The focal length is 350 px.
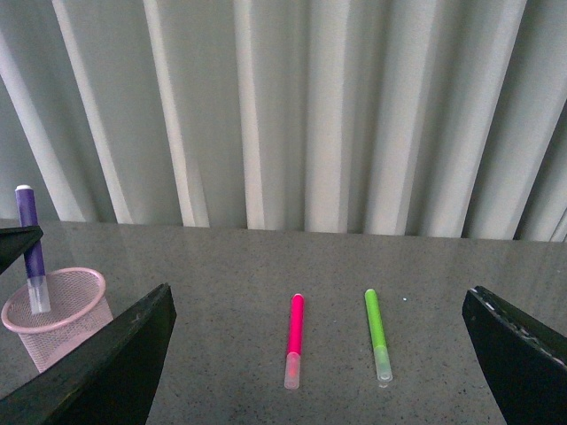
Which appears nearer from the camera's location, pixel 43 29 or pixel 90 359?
pixel 90 359

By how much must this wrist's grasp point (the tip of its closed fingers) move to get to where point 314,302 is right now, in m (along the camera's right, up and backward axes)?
(0.033, -0.095, -0.383)

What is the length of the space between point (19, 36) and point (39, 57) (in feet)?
0.118

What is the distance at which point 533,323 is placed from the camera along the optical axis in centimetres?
8.0

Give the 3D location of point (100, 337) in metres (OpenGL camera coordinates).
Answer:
(-0.039, -0.026, -0.075)

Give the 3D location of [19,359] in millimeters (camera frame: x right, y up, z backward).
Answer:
(-312, -168, -412)

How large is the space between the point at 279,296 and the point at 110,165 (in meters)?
0.374

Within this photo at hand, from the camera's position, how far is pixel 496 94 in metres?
0.496

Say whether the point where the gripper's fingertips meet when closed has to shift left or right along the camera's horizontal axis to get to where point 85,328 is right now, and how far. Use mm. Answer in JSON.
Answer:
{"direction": "left", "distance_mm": 192}

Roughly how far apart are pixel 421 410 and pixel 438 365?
0.209 ft

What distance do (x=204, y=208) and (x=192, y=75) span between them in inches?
9.13

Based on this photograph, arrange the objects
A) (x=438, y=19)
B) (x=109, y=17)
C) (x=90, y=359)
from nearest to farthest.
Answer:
1. (x=90, y=359)
2. (x=438, y=19)
3. (x=109, y=17)

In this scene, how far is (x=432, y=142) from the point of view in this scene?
58.5cm

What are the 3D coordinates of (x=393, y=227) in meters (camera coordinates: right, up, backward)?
(0.198, -0.019, -0.635)

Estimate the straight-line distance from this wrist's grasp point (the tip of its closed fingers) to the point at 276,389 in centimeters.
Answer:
31.3

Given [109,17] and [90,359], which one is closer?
[90,359]

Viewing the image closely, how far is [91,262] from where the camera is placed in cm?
57.3

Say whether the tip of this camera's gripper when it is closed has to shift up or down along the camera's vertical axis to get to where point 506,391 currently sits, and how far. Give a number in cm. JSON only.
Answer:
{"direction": "down", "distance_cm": 1.9}

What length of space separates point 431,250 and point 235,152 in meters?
0.378

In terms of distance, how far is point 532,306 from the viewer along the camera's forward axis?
0.476 metres

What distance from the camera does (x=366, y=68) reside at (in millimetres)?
534

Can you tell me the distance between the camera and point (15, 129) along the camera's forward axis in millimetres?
632

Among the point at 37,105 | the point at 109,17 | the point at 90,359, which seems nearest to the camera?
the point at 90,359

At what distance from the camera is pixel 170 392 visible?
0.368 meters

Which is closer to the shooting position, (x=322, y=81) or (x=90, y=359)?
(x=90, y=359)

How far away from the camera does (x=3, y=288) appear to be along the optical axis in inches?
20.57

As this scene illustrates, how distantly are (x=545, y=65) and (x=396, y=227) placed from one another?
316 millimetres
